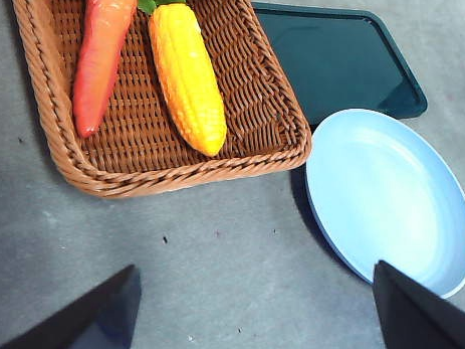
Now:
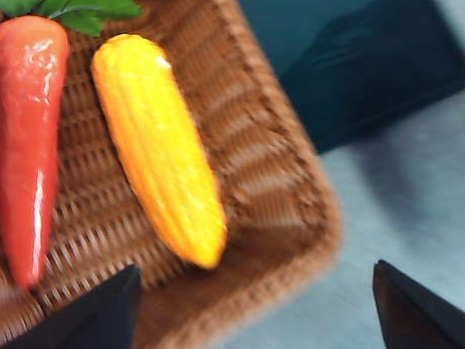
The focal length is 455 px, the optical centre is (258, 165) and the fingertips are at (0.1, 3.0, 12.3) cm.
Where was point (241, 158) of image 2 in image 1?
[244, 102]
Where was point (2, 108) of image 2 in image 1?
[89, 27]
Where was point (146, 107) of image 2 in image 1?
[184, 41]
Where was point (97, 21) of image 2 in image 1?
[154, 4]
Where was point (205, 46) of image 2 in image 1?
[227, 28]
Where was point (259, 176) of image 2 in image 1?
[256, 114]
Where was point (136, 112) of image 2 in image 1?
[177, 44]
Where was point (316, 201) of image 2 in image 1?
[296, 127]
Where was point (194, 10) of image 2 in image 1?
[222, 6]
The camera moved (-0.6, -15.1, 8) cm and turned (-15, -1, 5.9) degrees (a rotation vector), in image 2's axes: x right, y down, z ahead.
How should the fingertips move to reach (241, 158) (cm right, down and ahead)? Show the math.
Same point in image 1: (244, 102)
Lens distortion: small
Corrected for the turn = (244, 102) rotated by (15, 1, -5.9) degrees = (238, -25)
Parallax in y = -25 - 158 = -183 px
Pixels from centre = -25 - 165 = -190 px
Depth = (focal length · move down - pixels from centre · move ahead) / parallax = (455 · (-15.1) - (-190) · 8) / (-183) = (-6870.5 - (-1520)) / (-183) = -5350.5 / (-183) = 29.2 cm
Right of the camera = (x - centre x) · depth / focal length = (241 - 258) · 29.2 / 455 = -1.1 cm
Down from the camera = (y - centre y) · depth / focal length = (158 - 165) · 29.2 / 455 = -0.4 cm
From the fingertips = (right, down, depth) - fingertips = (-1.1, -0.4, 29.2) - (0.1, 3.0, 12.3) = (-1.2, -3.4, 16.9) cm
Between the fingers? no
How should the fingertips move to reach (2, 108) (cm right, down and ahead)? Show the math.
Same point in image 1: (89, 27)
Lens distortion: small
Corrected for the turn = (89, 27) rotated by (15, 1, -5.9) degrees = (57, -95)
Parallax in y = -95 - 108 = -203 px
Pixels from centre = -95 - 165 = -260 px
Depth = (focal length · move down - pixels from centre · move ahead) / parallax = (455 · (-15.1) - (-260) · 8) / (-203) = (-6870.5 - (-2080)) / (-203) = -4790.5 / (-203) = 23.6 cm
Right of the camera = (x - centre x) · depth / focal length = (2 - 258) · 23.6 / 455 = -13.3 cm
Down from the camera = (y - centre y) · depth / focal length = (108 - 165) · 23.6 / 455 = -3.0 cm
From the fingertips = (right, down, depth) - fingertips = (-13.3, -3.0, 23.6) - (0.1, 3.0, 12.3) = (-13.4, -6.0, 11.3) cm
Between the fingers? no
